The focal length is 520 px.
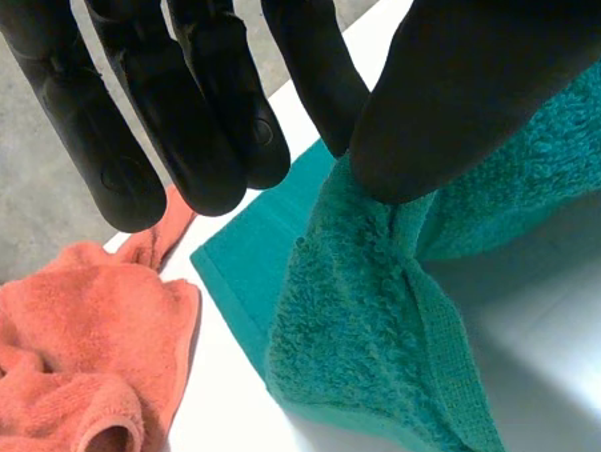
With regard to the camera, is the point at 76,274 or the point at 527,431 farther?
the point at 76,274

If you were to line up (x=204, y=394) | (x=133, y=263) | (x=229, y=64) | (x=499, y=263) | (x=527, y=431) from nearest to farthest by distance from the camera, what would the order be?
1. (x=229, y=64)
2. (x=527, y=431)
3. (x=499, y=263)
4. (x=204, y=394)
5. (x=133, y=263)

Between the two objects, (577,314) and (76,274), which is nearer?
(577,314)

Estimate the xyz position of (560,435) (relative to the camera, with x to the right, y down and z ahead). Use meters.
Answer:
(0.089, 0.072, 0.184)

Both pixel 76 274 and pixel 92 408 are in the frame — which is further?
pixel 76 274

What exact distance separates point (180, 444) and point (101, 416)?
60 millimetres

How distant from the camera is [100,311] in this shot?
0.409 metres

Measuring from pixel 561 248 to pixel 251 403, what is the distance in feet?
0.564

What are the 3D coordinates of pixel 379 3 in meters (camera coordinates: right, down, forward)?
(0.103, -0.295, 0.693)

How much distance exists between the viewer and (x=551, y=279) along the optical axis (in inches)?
8.76

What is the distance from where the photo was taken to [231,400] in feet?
0.966

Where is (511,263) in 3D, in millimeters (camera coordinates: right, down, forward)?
(93, 17, 238)

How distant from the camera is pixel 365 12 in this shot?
701 mm

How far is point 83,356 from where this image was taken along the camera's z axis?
392 millimetres

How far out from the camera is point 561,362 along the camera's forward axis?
0.652 ft

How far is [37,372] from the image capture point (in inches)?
14.73

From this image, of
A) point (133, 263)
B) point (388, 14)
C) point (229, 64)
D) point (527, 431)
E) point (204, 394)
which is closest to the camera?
point (229, 64)

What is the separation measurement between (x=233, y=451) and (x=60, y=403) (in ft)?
0.481

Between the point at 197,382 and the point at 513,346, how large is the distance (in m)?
0.194

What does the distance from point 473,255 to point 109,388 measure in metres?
0.217

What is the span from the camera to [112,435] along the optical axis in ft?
0.876

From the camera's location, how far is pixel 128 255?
460 millimetres

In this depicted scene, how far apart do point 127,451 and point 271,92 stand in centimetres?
52.5
